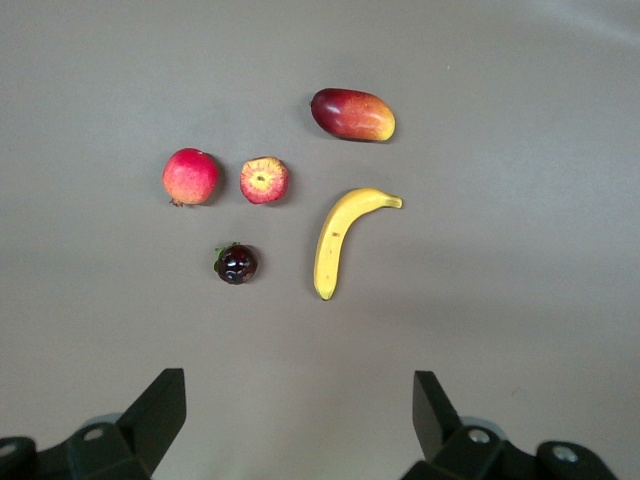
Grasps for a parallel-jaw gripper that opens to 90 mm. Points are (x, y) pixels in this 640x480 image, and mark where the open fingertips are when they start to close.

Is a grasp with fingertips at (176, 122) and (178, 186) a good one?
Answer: No

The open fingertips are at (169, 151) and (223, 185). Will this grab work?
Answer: Yes

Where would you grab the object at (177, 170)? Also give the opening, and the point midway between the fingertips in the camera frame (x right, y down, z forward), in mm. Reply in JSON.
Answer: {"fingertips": [[191, 208], [192, 145]], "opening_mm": 90, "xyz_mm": [-189, -97, 558]}

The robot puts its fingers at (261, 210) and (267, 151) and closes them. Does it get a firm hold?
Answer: Yes

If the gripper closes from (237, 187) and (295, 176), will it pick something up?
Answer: Yes

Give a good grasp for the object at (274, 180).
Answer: [[264, 211], [267, 150]]

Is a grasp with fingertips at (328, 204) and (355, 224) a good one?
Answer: Yes

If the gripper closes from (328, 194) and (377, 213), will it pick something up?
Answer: No

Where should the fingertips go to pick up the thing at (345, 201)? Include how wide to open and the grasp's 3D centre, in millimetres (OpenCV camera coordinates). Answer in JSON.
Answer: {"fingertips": [[318, 216], [349, 239]], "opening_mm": 60, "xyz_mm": [17, -25, 594]}

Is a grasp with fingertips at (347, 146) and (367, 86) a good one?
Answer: Yes

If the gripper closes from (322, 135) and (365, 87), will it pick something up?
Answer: Yes

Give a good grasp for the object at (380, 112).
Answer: [[347, 145], [356, 85]]

